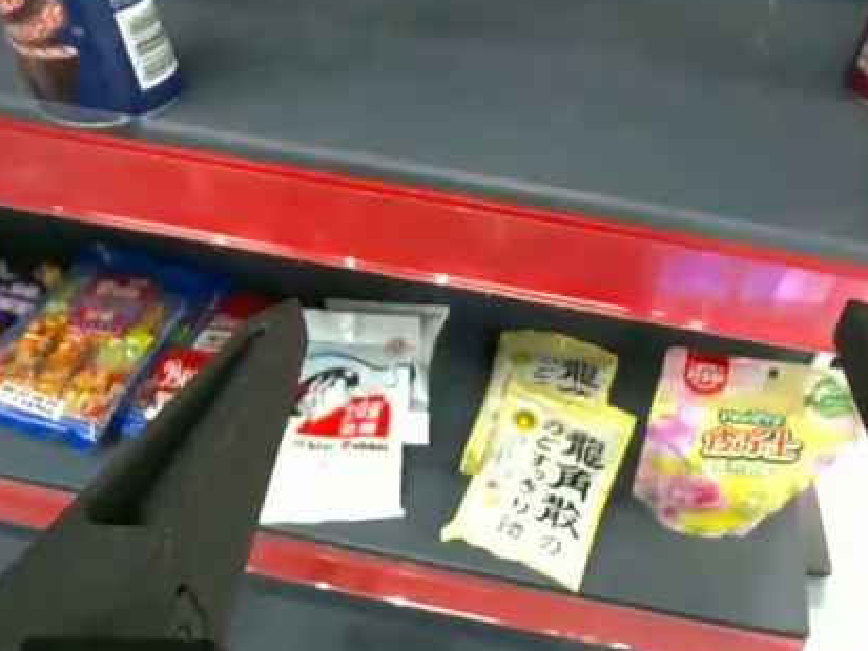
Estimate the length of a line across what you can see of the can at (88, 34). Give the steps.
Real size ≈ 6.0 cm
Edges: (17, 60), (156, 11)
Size in the image = √((156 - 17)² + (60 - 11)²) = 147 px
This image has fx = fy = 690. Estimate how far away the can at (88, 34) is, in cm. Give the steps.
Depth = focal length · real size / size in the image = 690 · 6.0 / 147 = 28.2 cm
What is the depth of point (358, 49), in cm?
37.9
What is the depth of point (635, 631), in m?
0.62
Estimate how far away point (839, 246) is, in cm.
28.8
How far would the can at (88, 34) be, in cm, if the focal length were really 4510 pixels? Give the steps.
Depth = focal length · real size / size in the image = 4510 · 6.0 / 147 = 184.1 cm
